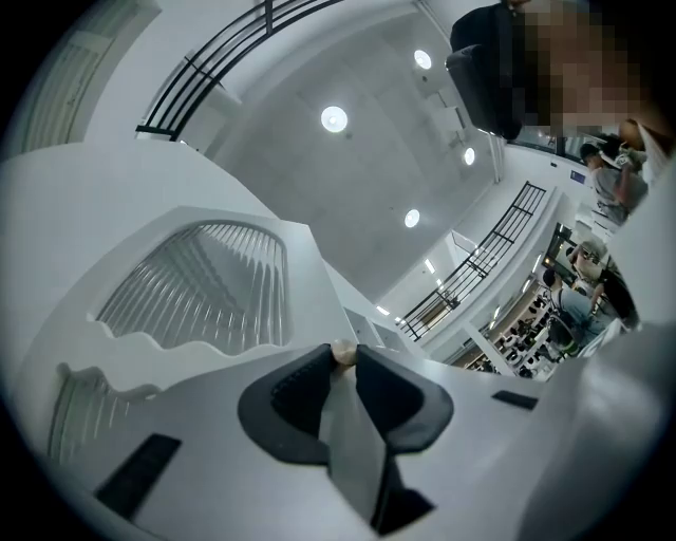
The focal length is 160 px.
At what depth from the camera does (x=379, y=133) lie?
3569 millimetres

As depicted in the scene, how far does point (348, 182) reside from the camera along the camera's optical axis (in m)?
4.231

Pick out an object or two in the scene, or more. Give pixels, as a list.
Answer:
- hall (592, 276)
- small round pale knob (343, 354)
- ribbed glass panel (202, 286)

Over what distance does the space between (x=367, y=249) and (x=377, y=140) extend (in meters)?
3.502

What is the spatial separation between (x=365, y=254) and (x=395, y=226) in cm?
143.2

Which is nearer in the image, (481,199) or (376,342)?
(376,342)

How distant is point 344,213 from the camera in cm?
476.8

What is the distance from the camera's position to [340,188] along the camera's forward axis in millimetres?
4302

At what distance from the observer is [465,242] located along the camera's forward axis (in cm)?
497.7

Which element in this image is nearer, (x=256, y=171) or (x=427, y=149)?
(x=256, y=171)

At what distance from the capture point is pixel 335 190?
4310mm

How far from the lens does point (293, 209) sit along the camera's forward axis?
14.246ft

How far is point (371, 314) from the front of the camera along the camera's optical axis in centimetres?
163.4

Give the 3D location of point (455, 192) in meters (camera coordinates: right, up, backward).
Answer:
(4.386, 2.879, -4.947)

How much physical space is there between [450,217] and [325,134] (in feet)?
17.273

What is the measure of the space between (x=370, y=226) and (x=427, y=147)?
3238 millimetres

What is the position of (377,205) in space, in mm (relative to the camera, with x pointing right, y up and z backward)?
(1195, 2012, -4819)

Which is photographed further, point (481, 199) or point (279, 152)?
point (481, 199)
